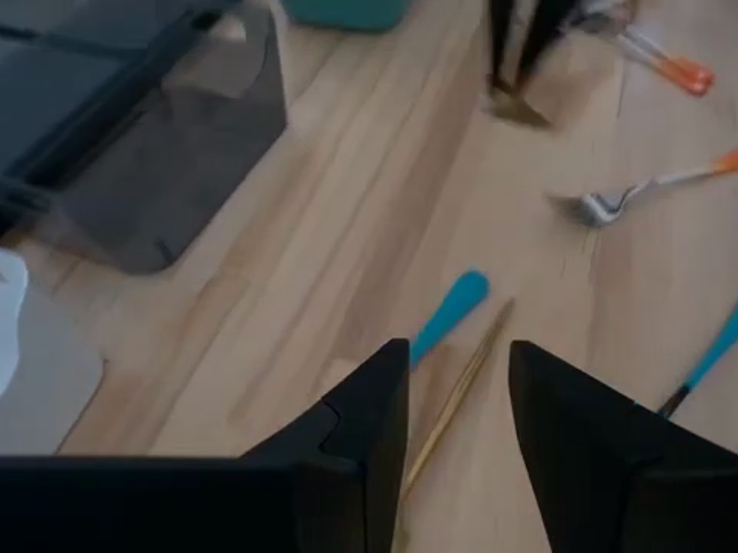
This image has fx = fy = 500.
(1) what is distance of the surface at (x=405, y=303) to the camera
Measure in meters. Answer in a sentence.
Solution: It's 0.300 m away.
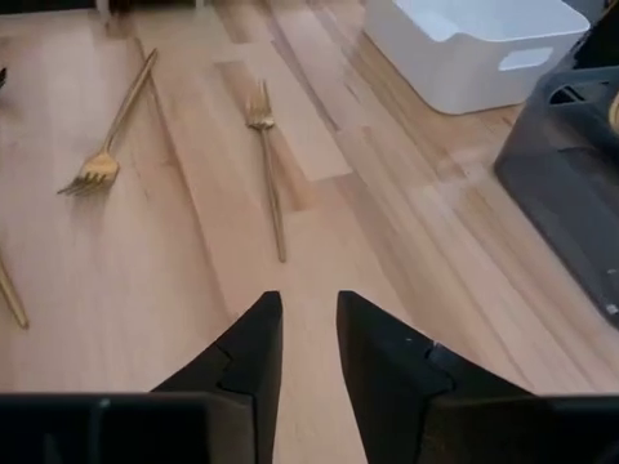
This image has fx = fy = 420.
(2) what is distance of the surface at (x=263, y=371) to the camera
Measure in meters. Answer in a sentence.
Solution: It's 0.069 m away.
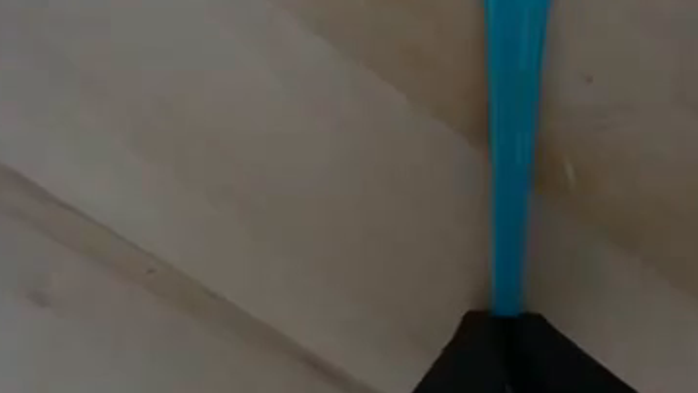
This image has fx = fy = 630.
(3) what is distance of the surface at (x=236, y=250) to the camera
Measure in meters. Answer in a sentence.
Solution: It's 0.104 m away.
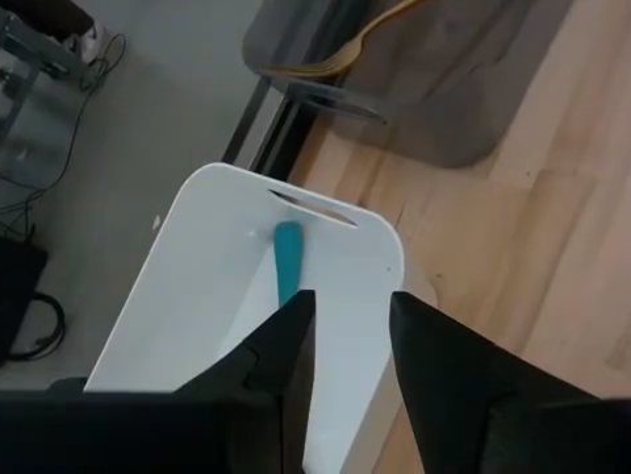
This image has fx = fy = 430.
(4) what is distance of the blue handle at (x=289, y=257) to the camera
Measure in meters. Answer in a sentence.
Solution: It's 0.271 m away.
